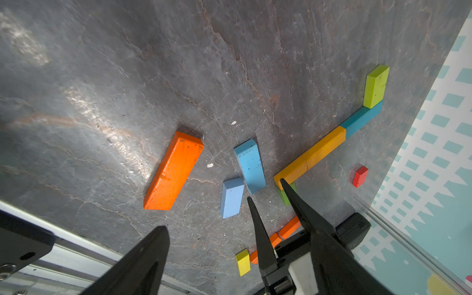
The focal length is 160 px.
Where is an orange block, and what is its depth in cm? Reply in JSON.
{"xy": [185, 146], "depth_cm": 16.4}
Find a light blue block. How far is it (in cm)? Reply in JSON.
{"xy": [246, 152], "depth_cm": 20.7}
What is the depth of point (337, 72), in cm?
23.0
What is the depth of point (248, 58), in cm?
16.4
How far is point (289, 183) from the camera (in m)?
0.291
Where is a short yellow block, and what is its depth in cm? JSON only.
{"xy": [243, 255], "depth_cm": 36.6}
